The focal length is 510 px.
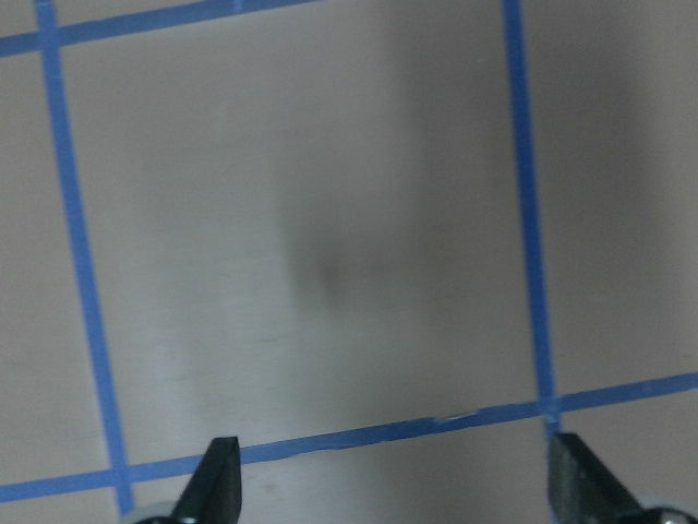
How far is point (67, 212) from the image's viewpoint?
0.888ft

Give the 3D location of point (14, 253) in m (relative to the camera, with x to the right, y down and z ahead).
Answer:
(-0.182, -0.006, 0.272)

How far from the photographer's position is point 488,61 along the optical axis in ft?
0.882

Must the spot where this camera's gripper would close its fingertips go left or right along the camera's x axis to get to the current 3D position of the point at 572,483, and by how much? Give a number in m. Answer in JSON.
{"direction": "right", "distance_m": 0.044}

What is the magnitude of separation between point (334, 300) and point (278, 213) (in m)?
0.056

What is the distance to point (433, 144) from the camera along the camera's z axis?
272 millimetres

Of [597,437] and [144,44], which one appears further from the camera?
[597,437]

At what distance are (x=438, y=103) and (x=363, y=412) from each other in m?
0.174

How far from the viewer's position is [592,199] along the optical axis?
0.276 m

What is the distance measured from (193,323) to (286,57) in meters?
0.151

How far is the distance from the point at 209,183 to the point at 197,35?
77mm

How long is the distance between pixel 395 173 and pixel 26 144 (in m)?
0.197

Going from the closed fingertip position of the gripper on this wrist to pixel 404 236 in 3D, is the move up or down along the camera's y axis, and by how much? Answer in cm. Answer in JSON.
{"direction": "up", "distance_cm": 7.3}

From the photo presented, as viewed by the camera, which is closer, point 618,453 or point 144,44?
point 144,44

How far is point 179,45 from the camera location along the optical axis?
10.44 inches

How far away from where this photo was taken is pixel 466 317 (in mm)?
280

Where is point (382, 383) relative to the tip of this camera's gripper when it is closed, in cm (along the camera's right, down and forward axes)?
(0.4, 0.9, 12.1)

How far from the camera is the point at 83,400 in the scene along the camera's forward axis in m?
0.279

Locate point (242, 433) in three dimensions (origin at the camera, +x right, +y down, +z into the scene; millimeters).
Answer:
(-61, 95, 282)

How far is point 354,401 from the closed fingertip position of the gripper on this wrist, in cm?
12.4

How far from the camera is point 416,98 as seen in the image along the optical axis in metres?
0.270

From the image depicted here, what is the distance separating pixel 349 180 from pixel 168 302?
11.9 cm

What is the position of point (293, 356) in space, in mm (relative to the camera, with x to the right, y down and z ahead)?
(-32, 51, 280)

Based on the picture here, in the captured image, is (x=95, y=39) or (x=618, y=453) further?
(x=618, y=453)

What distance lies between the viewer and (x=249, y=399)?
0.281 m
